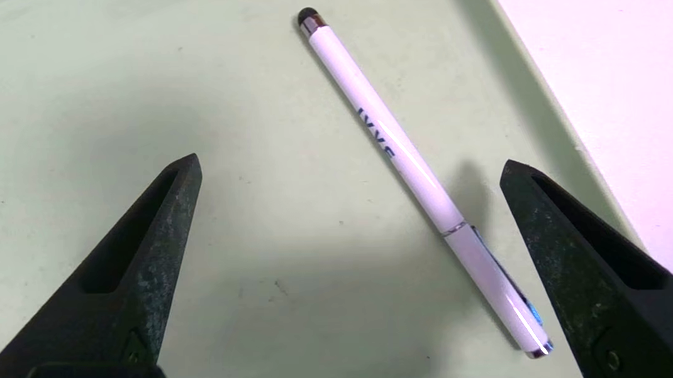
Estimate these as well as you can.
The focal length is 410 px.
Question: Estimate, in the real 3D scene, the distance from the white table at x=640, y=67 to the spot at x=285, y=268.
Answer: approx. 5.7 inches

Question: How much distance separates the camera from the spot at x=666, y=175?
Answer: approx. 5.7 inches

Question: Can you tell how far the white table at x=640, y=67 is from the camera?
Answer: approx. 5.9 inches

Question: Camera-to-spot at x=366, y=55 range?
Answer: approx. 5.7 inches

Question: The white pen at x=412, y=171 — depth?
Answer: approx. 5.3 inches

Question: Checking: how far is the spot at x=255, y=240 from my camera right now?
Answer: approx. 5.4 inches

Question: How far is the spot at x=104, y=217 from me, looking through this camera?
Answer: approx. 5.4 inches

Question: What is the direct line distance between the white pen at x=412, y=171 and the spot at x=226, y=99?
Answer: approx. 2.8 inches

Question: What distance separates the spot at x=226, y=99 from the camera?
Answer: approx. 5.6 inches

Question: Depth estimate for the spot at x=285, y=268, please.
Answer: approx. 5.4 inches

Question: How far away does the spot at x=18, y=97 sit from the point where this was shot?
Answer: approx. 5.6 inches

